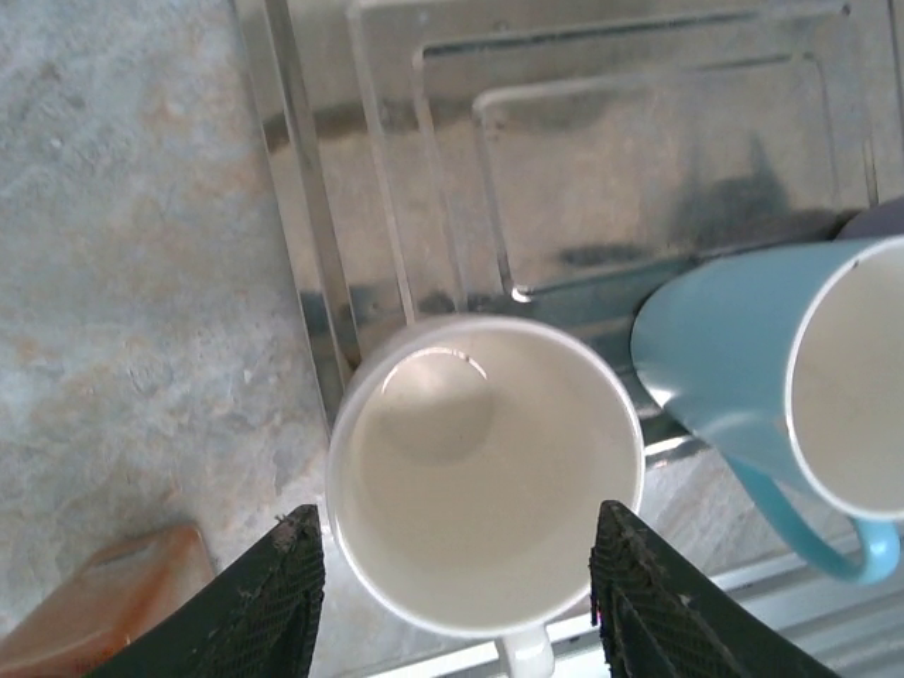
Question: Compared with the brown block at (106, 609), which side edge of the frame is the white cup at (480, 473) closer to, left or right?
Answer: right

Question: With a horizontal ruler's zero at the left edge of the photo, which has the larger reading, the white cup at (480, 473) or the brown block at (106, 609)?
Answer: the white cup

